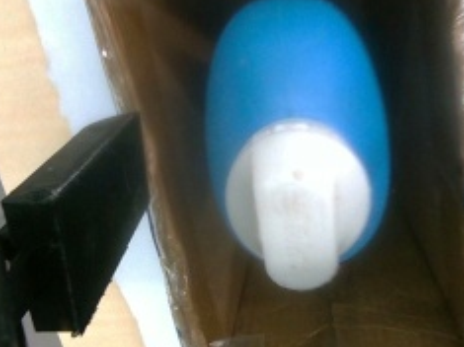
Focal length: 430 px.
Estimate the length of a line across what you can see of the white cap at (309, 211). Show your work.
Real size ≈ 2.6 cm
Endpoints: (249, 142), (343, 251)
Size in the image = √((343 - 249)² + (251 - 142)²) = 144 px
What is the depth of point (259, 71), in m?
0.094
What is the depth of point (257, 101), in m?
0.091
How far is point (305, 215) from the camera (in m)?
0.071
